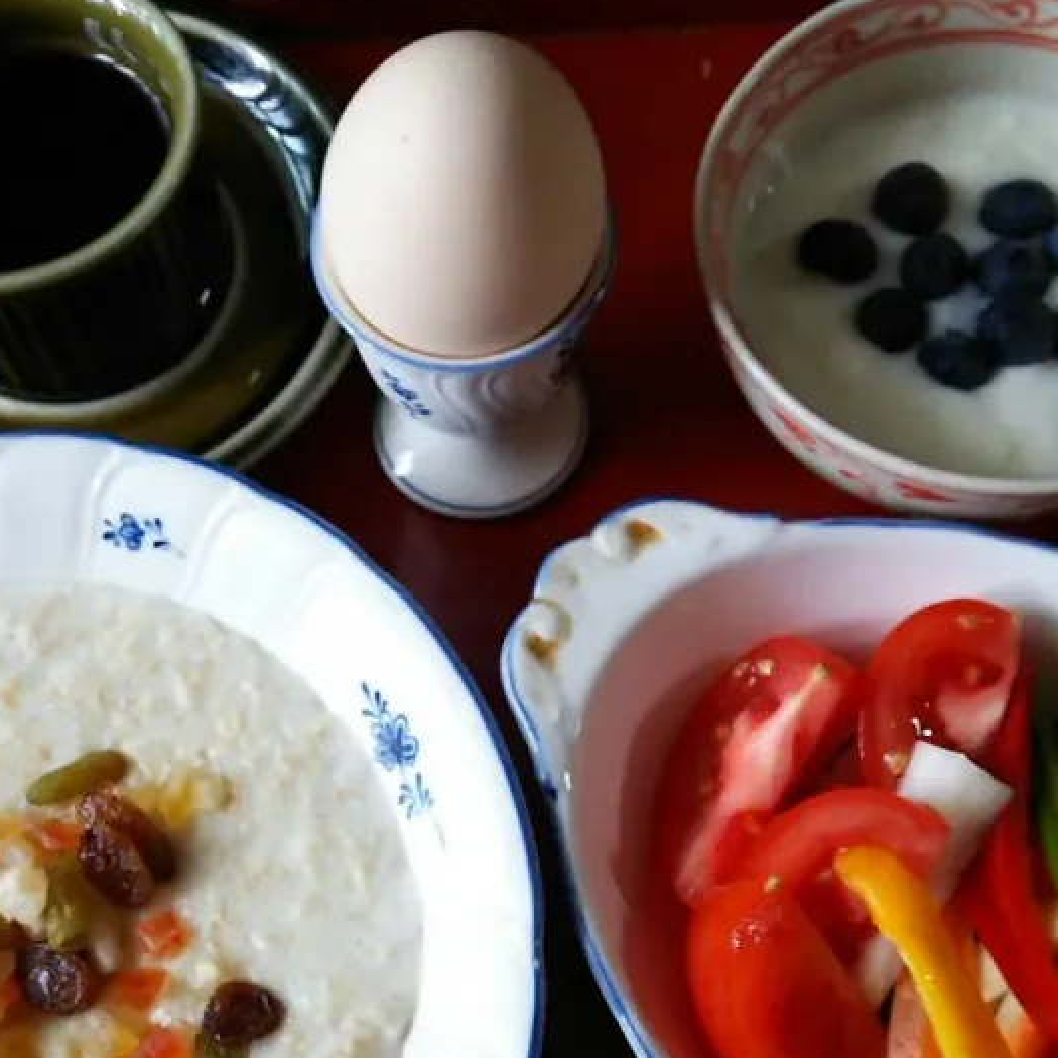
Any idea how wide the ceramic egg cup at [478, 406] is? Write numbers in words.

Four centimetres.

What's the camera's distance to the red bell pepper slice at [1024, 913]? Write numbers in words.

Thirty-seven centimetres.

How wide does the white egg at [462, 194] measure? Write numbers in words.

Five centimetres.

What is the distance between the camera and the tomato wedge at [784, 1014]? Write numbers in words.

Thirty-seven centimetres.

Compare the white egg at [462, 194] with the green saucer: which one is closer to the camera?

The white egg.

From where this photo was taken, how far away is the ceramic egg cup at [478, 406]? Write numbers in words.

Forty-two centimetres.

